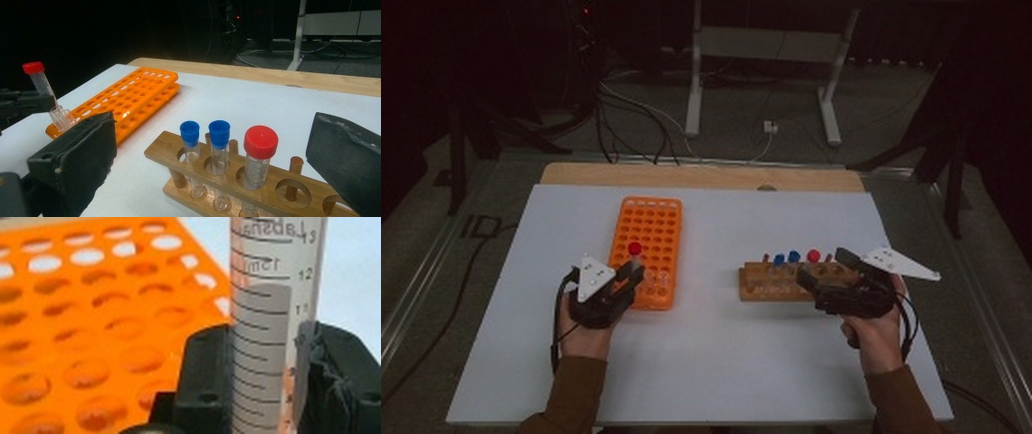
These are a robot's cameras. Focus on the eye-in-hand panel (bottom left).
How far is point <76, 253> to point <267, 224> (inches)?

8.5 inches

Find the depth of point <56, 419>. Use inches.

6.8 inches

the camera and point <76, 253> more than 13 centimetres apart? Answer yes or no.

yes

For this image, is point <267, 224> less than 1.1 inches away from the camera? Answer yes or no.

no

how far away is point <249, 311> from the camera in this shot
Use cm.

7.5 centimetres

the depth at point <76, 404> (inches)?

7.0 inches

